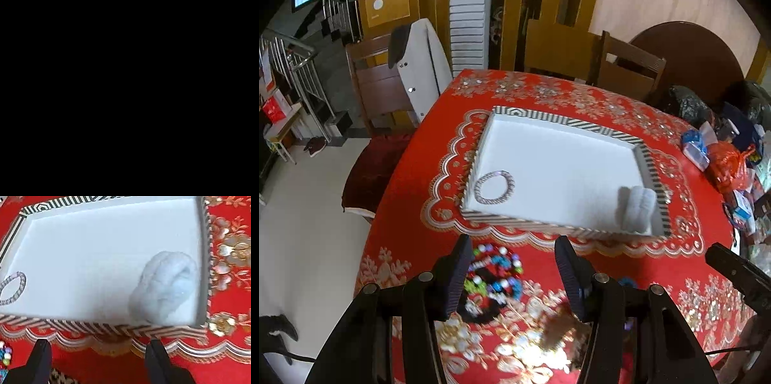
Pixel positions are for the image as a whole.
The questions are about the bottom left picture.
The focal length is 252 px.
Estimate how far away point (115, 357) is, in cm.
26.7
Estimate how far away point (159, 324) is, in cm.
22.8
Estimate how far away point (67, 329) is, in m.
0.29
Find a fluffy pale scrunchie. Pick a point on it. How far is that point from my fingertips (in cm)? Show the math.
Where the fingertips would meet: at (96, 351), depth ≈ 12.9 cm
Fluffy pale scrunchie: at (168, 287), depth ≈ 24.4 cm
Ahead = object depth − fingertip depth = 24.4 − 12.9 = 11.5 cm
Right of the fingertips ≈ 7.2 cm
Down from the fingertips ≈ -3.2 cm
Distance = √(ahead² + right² + down²) = √(11.5² + 7.2² + (-3.2)²) = 13.9 cm
